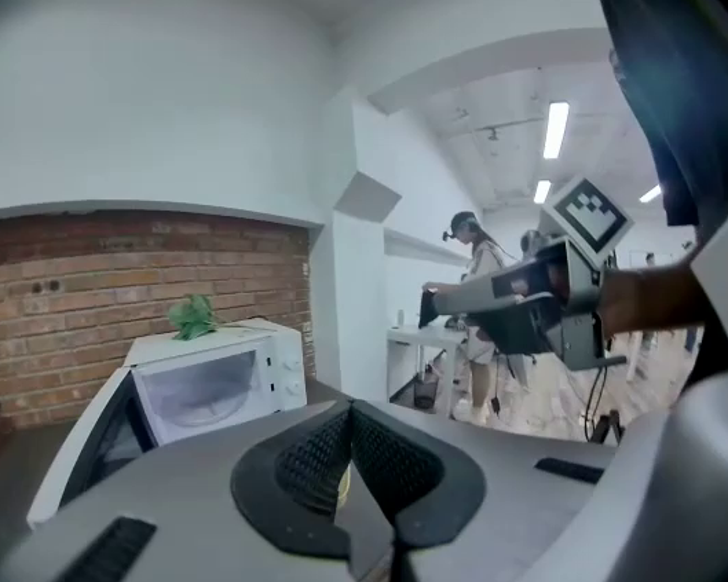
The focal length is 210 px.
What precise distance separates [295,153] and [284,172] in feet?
0.422

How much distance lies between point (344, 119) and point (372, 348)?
3.963 ft

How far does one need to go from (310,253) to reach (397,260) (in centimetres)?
88.8

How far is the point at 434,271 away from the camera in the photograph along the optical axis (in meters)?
2.418

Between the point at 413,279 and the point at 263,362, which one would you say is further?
the point at 413,279

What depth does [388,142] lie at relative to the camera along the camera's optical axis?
3.329ft

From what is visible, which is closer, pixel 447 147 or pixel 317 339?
pixel 317 339

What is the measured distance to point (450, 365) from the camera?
4.111ft

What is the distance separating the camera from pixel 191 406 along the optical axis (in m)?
0.436

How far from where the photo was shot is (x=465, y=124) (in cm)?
210.2

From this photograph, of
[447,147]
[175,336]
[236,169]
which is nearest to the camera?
[175,336]

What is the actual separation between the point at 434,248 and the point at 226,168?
6.621ft

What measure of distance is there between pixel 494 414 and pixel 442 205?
223.1 cm

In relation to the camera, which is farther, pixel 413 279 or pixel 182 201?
pixel 413 279

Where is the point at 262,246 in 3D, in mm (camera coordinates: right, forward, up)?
(-444, 843, 197)

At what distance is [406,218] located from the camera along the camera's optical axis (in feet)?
5.204

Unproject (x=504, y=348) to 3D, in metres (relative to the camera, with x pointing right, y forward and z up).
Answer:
(0.146, 0.190, -0.058)

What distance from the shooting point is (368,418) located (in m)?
0.086

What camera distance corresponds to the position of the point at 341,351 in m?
0.977

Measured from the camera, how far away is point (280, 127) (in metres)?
0.739

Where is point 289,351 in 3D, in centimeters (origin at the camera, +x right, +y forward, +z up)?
(-19.9, 52.3, -16.3)

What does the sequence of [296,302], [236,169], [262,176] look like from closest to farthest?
[236,169] → [262,176] → [296,302]

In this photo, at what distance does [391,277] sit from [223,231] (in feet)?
4.040
